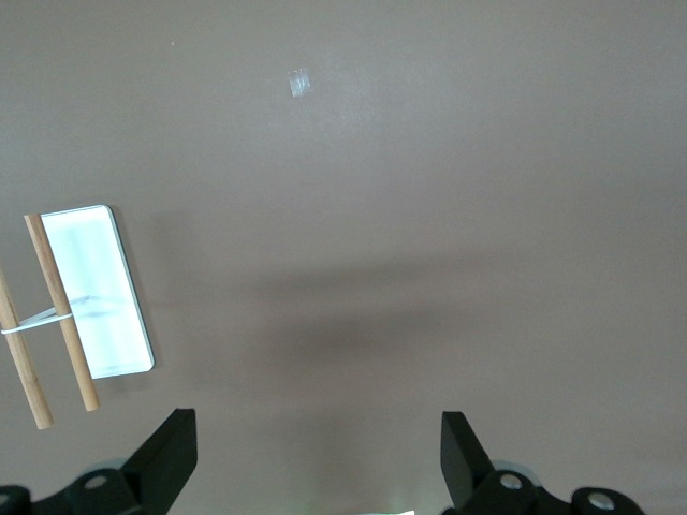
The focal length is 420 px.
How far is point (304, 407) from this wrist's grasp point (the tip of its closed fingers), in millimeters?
465

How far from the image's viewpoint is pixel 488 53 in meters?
0.491

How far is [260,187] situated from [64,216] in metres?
0.264

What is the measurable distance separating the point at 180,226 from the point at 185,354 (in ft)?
0.599

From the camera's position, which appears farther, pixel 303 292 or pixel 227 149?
pixel 303 292

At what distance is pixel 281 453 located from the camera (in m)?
0.621

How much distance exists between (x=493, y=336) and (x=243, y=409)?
372 millimetres

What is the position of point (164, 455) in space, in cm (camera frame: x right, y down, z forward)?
(-5.5, 5.8, 12.4)

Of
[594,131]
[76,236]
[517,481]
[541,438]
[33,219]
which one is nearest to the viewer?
[517,481]

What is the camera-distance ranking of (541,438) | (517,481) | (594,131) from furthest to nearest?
(541,438) > (594,131) > (517,481)

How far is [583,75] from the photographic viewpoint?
494 mm

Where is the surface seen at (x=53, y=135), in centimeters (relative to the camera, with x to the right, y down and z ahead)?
(-37.3, -16.1, 52.3)

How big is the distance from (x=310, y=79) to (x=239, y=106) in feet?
0.306

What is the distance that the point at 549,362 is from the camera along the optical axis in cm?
57.8

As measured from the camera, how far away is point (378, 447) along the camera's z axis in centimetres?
61.5

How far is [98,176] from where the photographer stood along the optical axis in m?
0.533

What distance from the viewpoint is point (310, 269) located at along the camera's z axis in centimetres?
55.6

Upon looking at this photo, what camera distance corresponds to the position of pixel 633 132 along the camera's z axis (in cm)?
50.7

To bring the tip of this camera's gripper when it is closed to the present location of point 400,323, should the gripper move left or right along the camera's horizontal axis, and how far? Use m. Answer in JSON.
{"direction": "right", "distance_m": 0.084}

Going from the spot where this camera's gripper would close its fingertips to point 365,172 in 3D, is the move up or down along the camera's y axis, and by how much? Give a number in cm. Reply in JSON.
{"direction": "up", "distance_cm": 17.6}

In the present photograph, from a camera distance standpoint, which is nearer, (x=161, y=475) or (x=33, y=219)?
(x=161, y=475)

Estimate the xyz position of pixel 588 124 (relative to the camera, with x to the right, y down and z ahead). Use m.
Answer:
(0.297, -0.168, 0.506)

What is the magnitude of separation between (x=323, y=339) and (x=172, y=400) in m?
0.244

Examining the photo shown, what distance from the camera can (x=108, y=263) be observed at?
0.557 metres

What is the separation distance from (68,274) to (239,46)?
379 millimetres

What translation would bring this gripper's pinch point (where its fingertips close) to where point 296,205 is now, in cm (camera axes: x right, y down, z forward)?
(-5.4, -13.5, 37.2)

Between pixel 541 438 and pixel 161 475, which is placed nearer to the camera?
pixel 161 475
